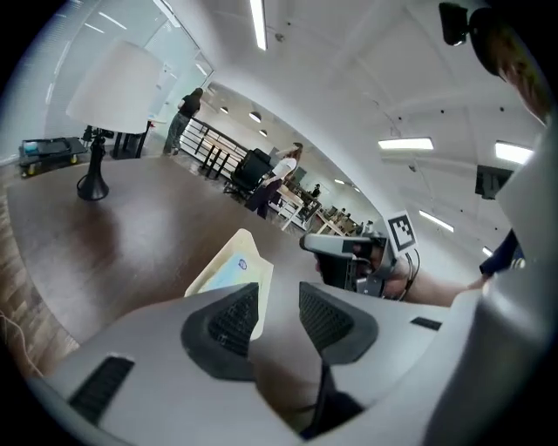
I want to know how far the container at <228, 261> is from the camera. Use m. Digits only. 0.242
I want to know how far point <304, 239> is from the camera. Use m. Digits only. 0.208
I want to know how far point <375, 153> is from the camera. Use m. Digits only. 3.309
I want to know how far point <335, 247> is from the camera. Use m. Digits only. 0.196
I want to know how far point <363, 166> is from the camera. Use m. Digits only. 3.483
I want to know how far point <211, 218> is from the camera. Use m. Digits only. 0.479
